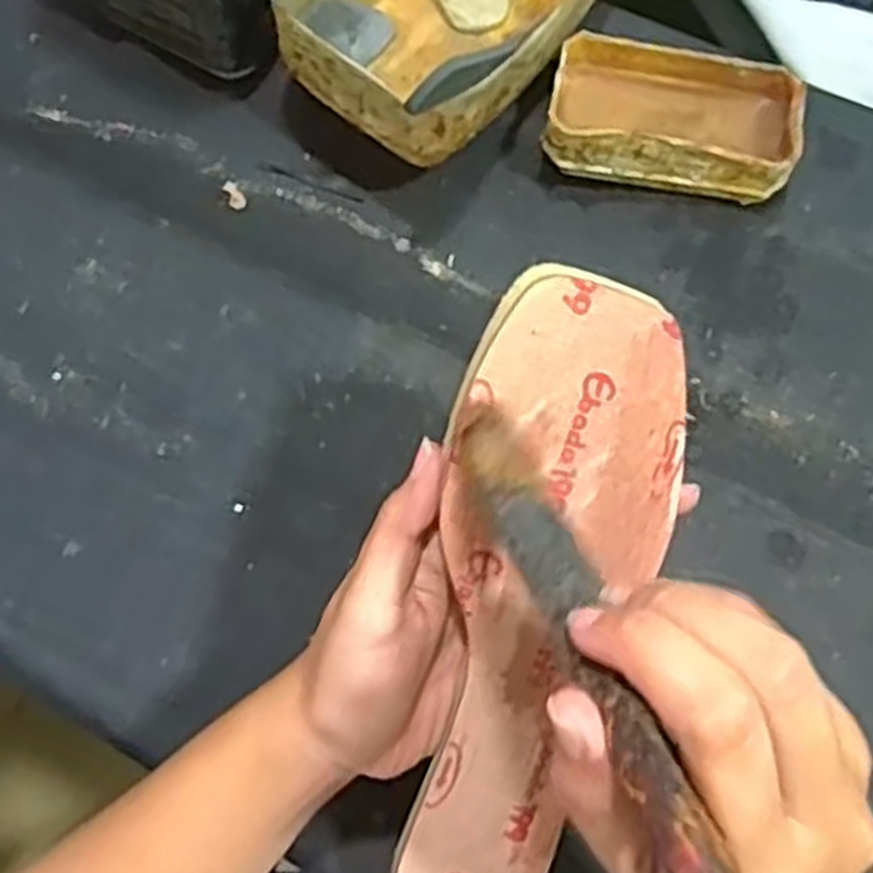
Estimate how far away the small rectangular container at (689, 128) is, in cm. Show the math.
Edges: (550, 97), (804, 142)
Real size ≈ 13.6 cm
Apparent size = √((804 − 550)² + (142 − 97)²) = 258 px
Focal length ≈ 1030 px
Depth = focal length × real size / apparent size = 1030 × 13.6 / 258 = 54.3 cm
